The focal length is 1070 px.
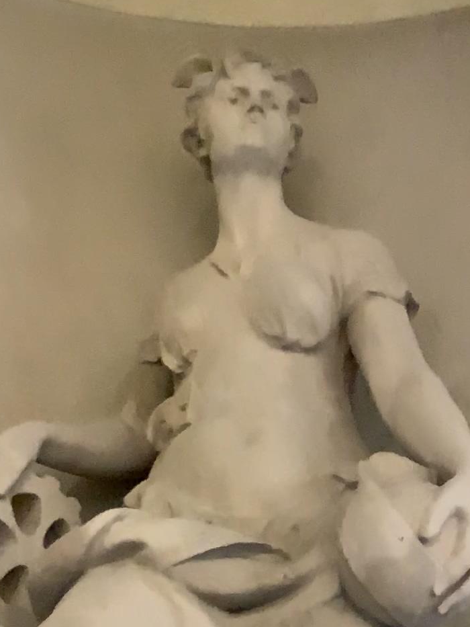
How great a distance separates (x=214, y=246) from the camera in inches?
140

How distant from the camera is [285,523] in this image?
104 inches

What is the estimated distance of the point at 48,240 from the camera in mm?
3846

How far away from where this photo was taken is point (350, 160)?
4.02 m

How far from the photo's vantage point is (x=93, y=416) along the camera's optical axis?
3.57 m

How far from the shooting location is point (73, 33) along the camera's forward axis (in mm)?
4209

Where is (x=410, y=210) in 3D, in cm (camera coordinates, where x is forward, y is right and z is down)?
(384, 63, -37)

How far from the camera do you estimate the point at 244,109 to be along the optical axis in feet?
10.8

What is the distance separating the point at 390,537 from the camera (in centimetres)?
224

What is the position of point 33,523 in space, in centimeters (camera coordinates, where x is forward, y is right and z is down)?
(291, -55, 57)

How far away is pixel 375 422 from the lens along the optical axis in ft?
10.7

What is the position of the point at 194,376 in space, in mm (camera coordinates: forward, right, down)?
(3060, -115, 181)
